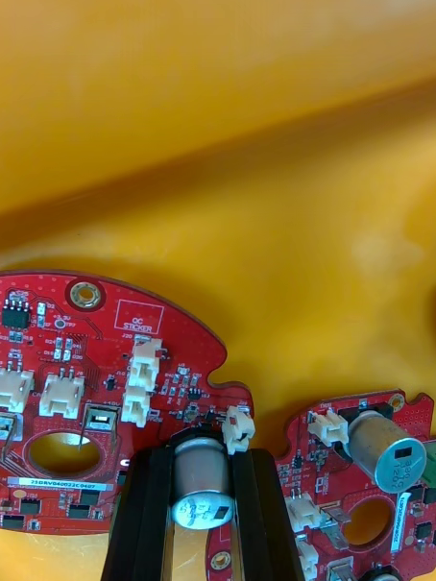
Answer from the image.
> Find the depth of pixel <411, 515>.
12.8 cm
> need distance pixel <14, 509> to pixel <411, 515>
12.3 cm
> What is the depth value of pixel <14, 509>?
9.6 cm
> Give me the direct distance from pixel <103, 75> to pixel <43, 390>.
7.1 cm
